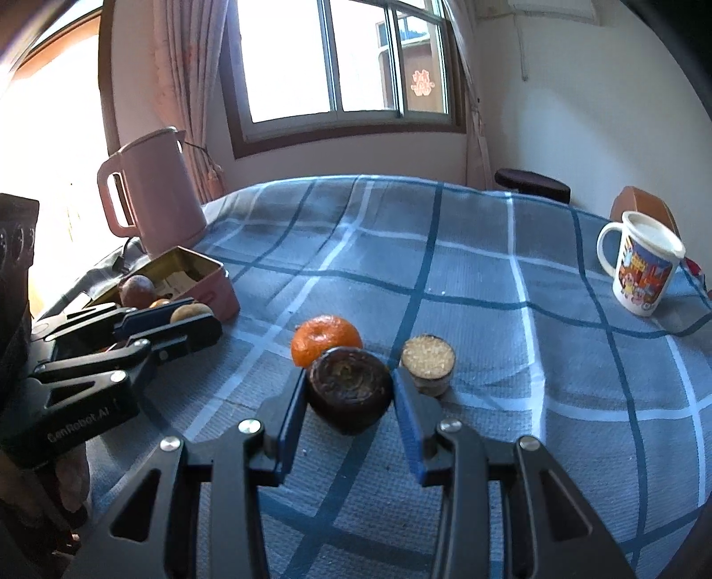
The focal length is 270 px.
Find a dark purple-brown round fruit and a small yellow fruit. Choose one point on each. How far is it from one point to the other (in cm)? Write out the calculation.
Dark purple-brown round fruit: at (349, 390), depth ≈ 10.7 cm
Small yellow fruit: at (189, 310), depth ≈ 13.5 cm
Gap across the image ≈ 9.5 cm
Depth gap = 13.5 − 10.7 = 2.8 cm
Total distance = √(gap across the image² + depth gap²) = √(9.5² + 2.8²) = 9.9 cm
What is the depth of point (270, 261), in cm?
32.8
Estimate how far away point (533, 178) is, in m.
1.481
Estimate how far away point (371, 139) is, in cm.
137.8
